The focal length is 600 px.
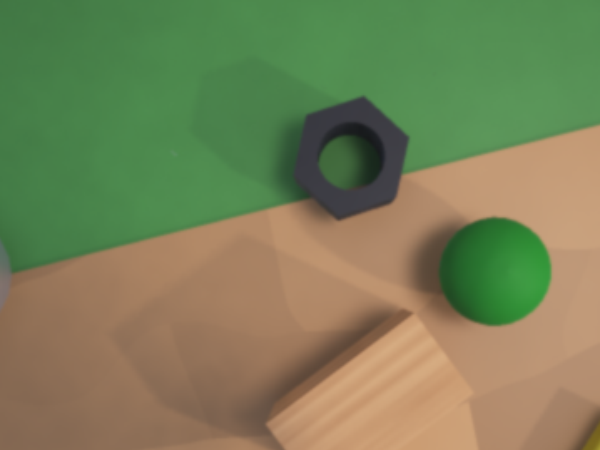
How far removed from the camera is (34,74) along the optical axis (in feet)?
0.827

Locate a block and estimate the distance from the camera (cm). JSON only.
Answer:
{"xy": [368, 400], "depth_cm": 20.0}

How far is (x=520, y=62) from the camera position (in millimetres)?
243

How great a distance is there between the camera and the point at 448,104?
0.798ft

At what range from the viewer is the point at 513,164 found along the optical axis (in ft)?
0.781

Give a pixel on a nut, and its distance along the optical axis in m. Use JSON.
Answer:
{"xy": [360, 126], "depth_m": 0.226}

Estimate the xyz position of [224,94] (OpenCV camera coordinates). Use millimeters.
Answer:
(-29, -51, 248)

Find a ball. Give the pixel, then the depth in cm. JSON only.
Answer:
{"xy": [495, 271], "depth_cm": 19.6}

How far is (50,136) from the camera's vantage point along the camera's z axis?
0.250 meters

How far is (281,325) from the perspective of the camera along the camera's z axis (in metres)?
0.237

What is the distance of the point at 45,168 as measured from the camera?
0.249m

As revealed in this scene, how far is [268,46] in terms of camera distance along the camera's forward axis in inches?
9.79
